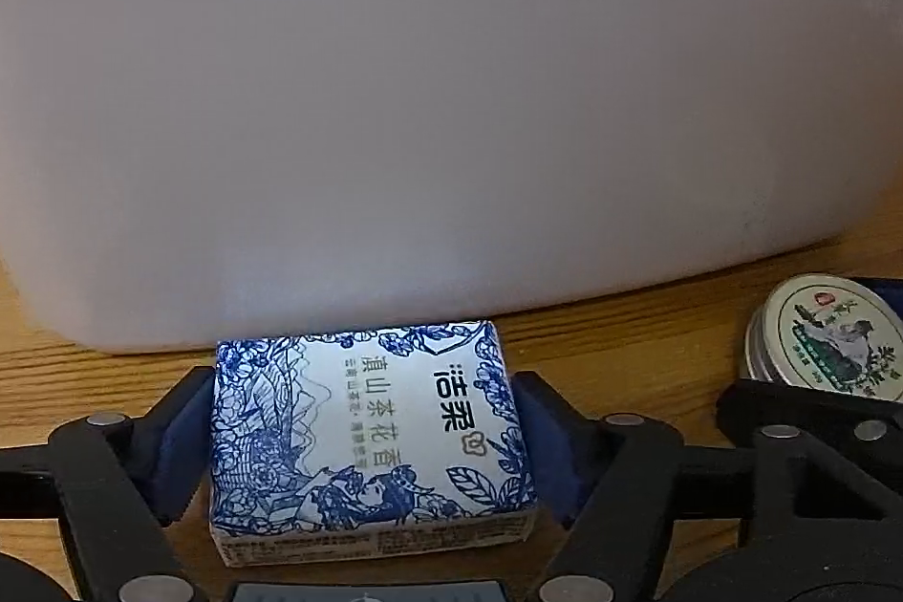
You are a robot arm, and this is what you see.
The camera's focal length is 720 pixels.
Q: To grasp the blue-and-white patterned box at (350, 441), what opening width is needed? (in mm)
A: The blue-and-white patterned box at (350, 441) is approximately 57 mm in width.
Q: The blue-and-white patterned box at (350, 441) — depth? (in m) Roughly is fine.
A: The distance from the camera to the blue-and-white patterned box at (350, 441) is 0.13 m.
